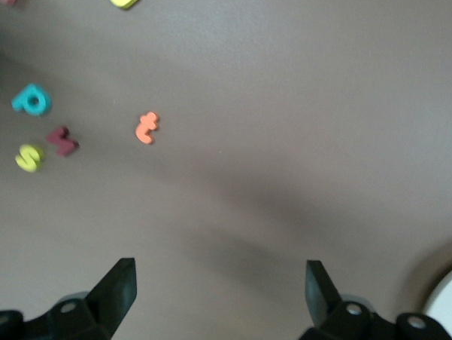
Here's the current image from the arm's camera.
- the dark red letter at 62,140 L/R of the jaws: left
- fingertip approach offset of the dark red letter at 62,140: 5.4in
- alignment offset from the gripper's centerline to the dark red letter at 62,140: left 6.7in, up 2.5in
